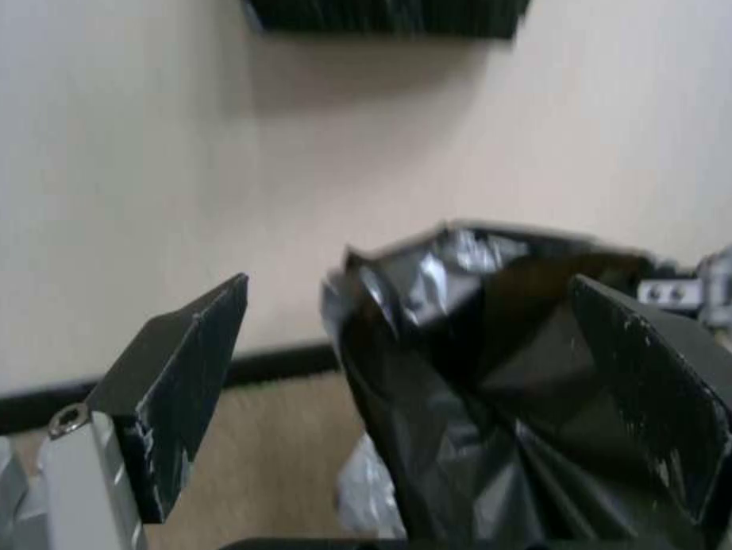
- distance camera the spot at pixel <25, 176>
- 40.0 centimeters
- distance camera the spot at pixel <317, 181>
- 49.7 centimeters
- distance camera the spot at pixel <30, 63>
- 35.7 centimeters
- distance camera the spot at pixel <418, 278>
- 27.3 centimeters
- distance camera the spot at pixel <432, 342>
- 27.6 centimeters
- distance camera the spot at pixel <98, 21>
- 35.6 centimeters
